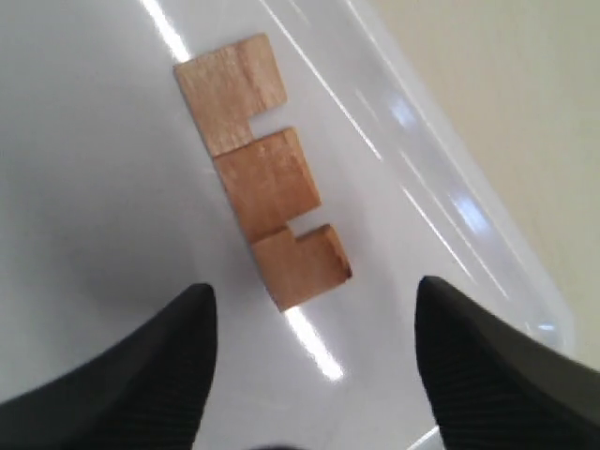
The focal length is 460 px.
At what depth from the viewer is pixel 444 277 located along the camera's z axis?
16.0cm

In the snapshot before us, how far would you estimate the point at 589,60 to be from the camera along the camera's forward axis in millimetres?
160

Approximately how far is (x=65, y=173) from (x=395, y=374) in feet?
0.406

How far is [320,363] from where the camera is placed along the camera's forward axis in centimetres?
15.4

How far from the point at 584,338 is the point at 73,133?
0.198 m

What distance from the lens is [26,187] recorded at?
119 mm

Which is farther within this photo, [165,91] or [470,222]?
[470,222]

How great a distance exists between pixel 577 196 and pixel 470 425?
0.117 meters

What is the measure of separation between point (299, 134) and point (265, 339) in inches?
2.58

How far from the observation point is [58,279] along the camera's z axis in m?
0.126

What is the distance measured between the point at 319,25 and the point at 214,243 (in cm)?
6.8

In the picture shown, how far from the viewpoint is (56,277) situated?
12.6 cm

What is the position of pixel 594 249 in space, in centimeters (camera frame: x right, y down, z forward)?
(11.3, 1.7, 17.8)

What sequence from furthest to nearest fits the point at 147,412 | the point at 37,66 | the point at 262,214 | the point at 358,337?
the point at 358,337
the point at 262,214
the point at 37,66
the point at 147,412

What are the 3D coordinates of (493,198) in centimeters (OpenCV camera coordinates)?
(6.6, -0.3, 15.8)

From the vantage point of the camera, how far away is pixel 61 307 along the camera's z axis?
0.128 meters

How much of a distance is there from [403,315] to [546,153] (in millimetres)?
75

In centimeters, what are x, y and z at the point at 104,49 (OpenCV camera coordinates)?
(-4.9, -3.9, 11.7)

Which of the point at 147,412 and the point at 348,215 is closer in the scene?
the point at 147,412

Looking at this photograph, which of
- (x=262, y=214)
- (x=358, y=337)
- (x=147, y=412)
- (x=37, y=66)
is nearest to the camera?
(x=147, y=412)

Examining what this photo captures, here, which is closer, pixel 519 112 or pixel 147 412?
pixel 147 412

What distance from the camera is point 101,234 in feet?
0.415

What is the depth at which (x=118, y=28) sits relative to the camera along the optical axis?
0.383 ft
